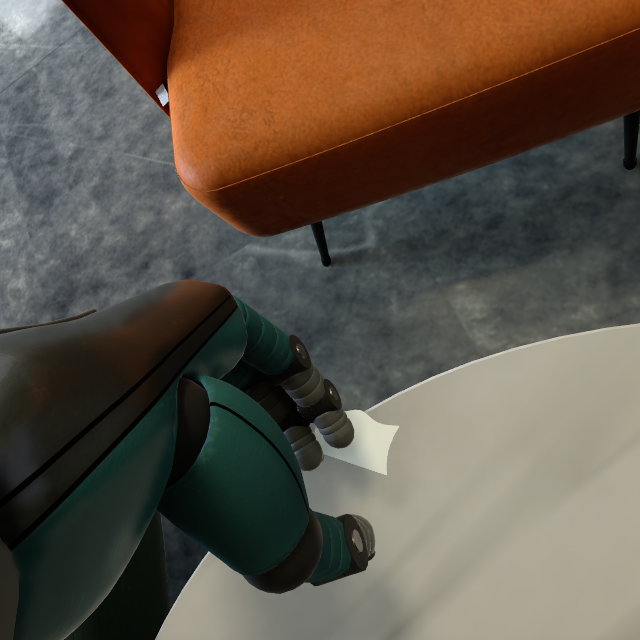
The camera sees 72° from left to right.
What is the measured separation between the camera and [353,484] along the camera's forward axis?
0.711ft

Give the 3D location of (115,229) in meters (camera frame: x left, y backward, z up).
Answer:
(0.470, -1.011, 0.208)

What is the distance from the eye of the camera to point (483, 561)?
194mm

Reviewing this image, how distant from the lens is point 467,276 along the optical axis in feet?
2.477

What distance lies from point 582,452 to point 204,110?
1.578 ft

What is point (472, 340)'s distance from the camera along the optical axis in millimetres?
736

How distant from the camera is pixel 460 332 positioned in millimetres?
743

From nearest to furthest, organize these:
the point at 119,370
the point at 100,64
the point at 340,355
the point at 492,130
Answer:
the point at 119,370, the point at 492,130, the point at 340,355, the point at 100,64

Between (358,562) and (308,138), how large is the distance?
1.357ft

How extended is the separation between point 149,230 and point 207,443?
3.248ft

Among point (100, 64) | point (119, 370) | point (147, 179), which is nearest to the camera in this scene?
point (119, 370)

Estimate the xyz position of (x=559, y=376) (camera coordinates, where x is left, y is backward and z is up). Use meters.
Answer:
(-0.107, -0.197, -0.025)

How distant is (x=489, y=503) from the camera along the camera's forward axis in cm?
19.7

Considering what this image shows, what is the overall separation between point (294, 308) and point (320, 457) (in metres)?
0.660

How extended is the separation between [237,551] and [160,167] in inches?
41.23

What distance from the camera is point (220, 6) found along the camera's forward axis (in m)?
0.503

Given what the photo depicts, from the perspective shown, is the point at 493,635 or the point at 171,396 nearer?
the point at 171,396

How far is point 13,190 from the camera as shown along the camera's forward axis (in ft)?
3.728

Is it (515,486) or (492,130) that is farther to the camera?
(492,130)

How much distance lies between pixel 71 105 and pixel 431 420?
1288 mm

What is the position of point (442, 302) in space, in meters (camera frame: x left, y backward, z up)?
(-0.212, -0.761, 0.030)

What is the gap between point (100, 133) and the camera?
1075 millimetres

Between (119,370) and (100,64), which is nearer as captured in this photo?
(119,370)
